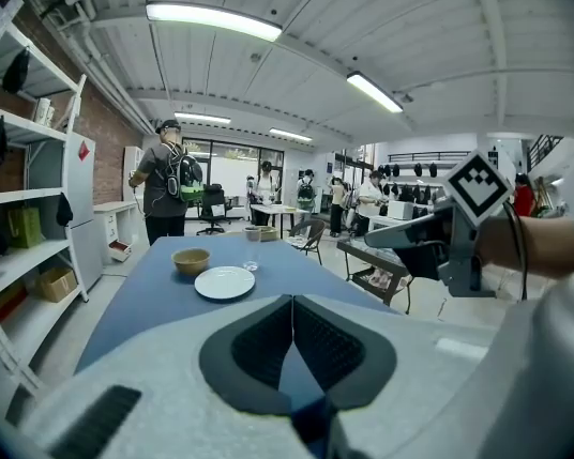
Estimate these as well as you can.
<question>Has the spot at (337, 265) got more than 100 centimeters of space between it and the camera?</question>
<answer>yes</answer>
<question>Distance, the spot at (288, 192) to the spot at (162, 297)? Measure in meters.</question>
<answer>about 5.459 meters</answer>
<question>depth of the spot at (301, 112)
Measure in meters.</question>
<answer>about 3.174 meters</answer>
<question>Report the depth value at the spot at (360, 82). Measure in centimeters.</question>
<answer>about 146.7 centimeters</answer>
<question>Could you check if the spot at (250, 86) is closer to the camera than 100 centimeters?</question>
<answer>no</answer>
